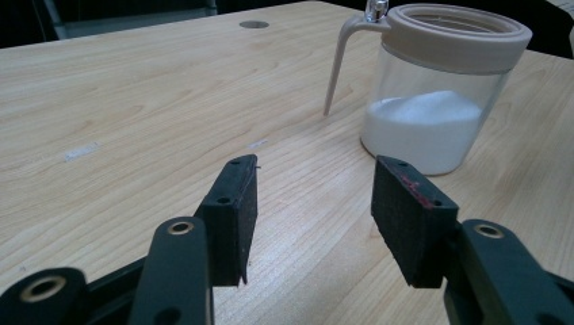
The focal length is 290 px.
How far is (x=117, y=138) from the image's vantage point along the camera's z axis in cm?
22.2

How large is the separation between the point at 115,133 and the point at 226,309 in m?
0.169

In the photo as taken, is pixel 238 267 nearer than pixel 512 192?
Yes

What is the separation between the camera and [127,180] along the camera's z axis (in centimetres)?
18.8

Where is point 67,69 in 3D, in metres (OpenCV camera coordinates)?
(-0.237, -0.100, 0.314)

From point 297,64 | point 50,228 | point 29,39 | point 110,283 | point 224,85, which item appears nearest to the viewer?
point 110,283

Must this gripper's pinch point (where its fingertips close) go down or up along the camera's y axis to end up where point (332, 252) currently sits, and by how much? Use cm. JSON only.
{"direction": "down", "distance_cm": 3.9}

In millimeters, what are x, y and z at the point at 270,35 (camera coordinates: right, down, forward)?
(-26, -190, 440)

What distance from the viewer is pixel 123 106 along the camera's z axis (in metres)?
0.260

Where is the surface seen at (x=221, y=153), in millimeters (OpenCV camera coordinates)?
(-48, -7, 214)

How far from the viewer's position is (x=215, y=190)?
78 millimetres

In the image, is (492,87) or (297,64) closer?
(492,87)

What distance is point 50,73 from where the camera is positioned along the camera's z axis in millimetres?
304

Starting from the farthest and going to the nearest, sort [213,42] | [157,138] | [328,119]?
1. [213,42]
2. [328,119]
3. [157,138]

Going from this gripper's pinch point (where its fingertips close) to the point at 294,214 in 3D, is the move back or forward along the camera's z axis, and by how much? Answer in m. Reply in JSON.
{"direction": "forward", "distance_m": 0.059}

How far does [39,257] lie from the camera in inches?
5.64

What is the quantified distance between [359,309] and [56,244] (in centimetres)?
15.4

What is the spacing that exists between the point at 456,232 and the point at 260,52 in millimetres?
360

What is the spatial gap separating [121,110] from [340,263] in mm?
223

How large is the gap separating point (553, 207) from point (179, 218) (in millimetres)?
227

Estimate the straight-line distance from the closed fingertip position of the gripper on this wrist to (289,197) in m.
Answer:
0.072

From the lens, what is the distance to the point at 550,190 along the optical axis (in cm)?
19.9

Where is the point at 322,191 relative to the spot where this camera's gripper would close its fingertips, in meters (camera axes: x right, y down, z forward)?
(0.013, 0.011, 0.075)

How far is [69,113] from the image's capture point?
0.809 feet

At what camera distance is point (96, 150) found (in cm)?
20.9

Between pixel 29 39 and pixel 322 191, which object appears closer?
pixel 322 191

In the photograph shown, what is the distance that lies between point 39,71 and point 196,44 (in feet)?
0.578
